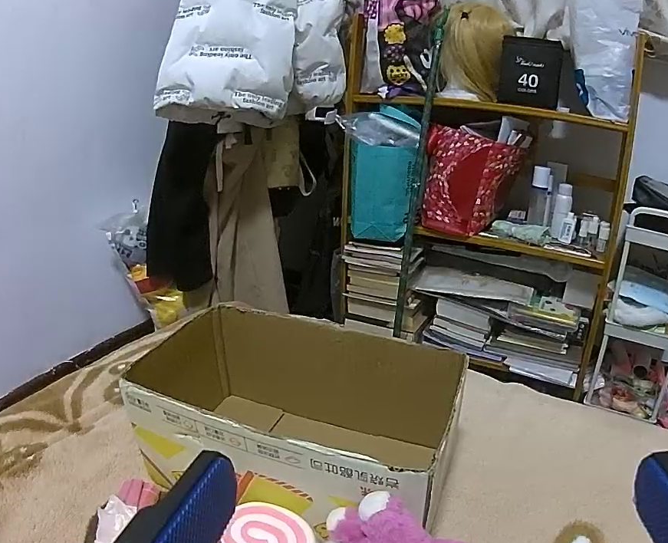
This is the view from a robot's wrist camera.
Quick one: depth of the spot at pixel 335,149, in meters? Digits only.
1.37
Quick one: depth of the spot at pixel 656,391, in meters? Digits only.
1.00
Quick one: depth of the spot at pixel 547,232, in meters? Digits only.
1.05
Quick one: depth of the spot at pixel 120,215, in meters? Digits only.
1.30
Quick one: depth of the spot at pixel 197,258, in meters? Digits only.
1.24
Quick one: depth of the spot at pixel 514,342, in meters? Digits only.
1.14
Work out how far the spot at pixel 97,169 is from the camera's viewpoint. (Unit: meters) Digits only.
1.22
